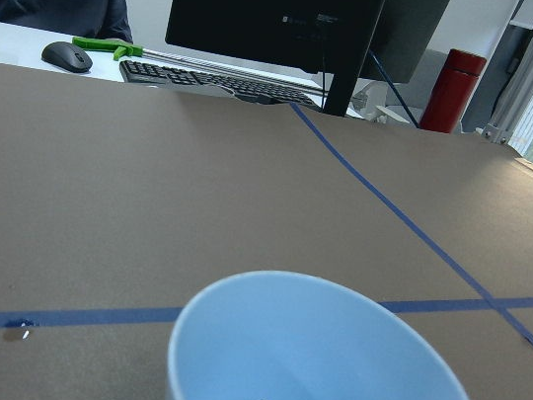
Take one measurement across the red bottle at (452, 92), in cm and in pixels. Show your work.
Real size ~ 6.3 cm
Edge pixels: (434, 84), (468, 100)
Apparent size = sqrt((468 - 434)**2 + (100 - 84)**2) = 38 px
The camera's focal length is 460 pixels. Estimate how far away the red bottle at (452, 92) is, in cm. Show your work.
Distance from the camera = focal length * real size / apparent size = 460 * 6.3 / 38 = 76.3 cm
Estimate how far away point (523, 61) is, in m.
0.724
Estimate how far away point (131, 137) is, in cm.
42.0
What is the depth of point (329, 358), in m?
0.154
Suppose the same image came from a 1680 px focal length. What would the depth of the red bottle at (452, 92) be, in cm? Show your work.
Distance from the camera = focal length * real size / apparent size = 1680 * 6.3 / 38 = 278.5 cm
